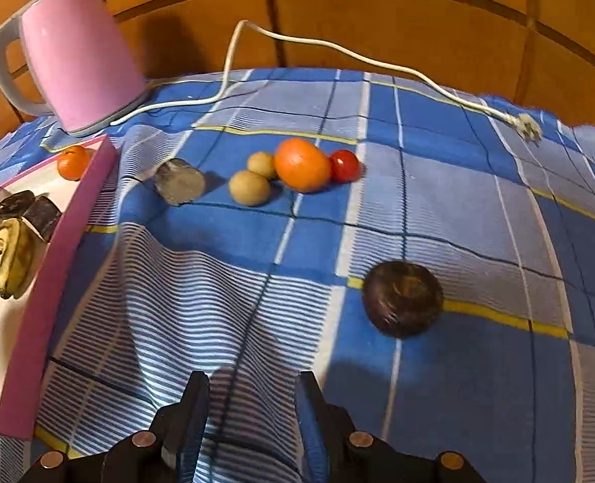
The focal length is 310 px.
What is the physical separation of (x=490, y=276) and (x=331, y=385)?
0.423 feet

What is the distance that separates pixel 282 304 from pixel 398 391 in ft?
0.25

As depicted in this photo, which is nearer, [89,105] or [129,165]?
[129,165]

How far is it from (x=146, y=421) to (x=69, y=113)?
1.399 ft

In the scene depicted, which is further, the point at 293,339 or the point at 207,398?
the point at 293,339

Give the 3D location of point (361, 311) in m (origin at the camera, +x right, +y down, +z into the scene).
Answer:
(0.035, 0.037, 0.163)

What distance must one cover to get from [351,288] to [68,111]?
0.44m

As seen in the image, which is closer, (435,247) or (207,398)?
(207,398)

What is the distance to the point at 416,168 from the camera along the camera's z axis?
0.25 metres

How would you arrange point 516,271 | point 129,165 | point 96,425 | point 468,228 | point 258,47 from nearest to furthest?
point 96,425 < point 516,271 < point 468,228 < point 129,165 < point 258,47

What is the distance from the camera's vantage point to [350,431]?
7.5cm

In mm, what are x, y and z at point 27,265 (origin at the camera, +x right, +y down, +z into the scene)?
(-220, 9, 186)

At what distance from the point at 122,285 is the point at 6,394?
0.10 meters

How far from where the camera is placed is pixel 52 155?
348mm

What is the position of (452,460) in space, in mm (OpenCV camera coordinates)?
(44, 54, 59)

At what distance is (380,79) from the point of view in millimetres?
373

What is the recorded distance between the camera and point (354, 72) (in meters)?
0.39

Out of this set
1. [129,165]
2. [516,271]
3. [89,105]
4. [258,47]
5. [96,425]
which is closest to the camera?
[96,425]

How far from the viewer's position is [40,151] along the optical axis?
0.34 m

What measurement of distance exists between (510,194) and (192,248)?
26.9cm

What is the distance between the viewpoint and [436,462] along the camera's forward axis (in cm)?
6.1

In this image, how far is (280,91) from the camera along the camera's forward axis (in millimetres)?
363

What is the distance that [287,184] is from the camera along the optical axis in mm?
221
